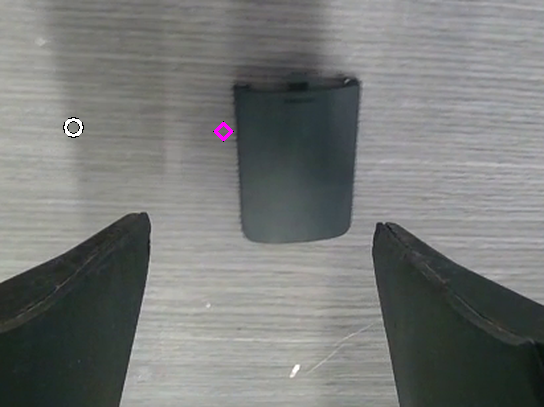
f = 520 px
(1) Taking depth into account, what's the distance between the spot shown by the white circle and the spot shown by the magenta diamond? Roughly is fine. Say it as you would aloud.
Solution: Forty-six millimetres.
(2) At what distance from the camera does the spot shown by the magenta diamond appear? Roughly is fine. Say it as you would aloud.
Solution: One hundred sixty-two millimetres.
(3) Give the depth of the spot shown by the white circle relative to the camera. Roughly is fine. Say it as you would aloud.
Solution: One hundred fifty-six millimetres.
